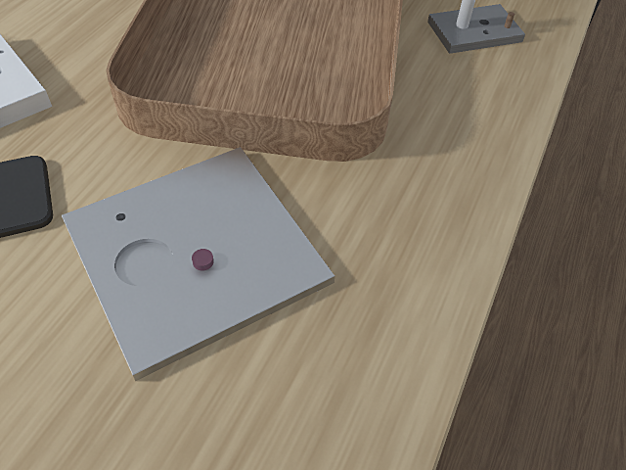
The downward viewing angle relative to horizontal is 53°.
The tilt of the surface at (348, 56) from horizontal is 0°.
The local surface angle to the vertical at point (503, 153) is 90°.
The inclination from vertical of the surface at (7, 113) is 0°.
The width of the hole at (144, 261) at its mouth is 4 cm.
